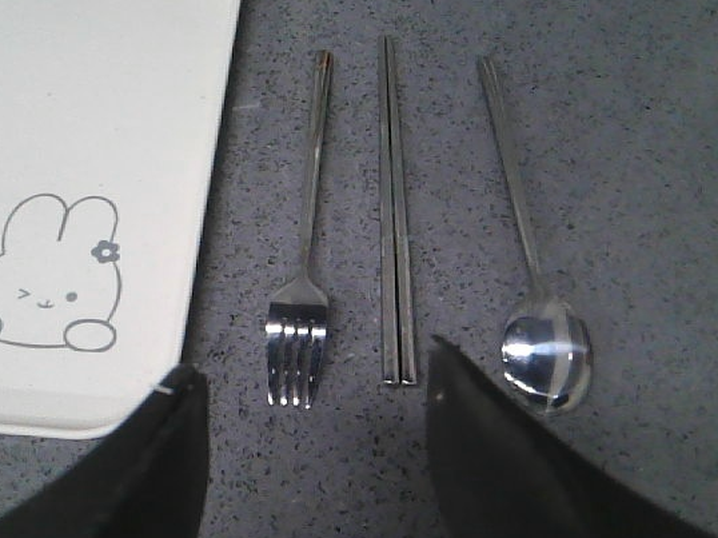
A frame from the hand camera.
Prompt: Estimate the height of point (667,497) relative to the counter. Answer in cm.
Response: Its height is 0.0cm.

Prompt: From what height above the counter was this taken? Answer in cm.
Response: The camera is at 26.1cm.

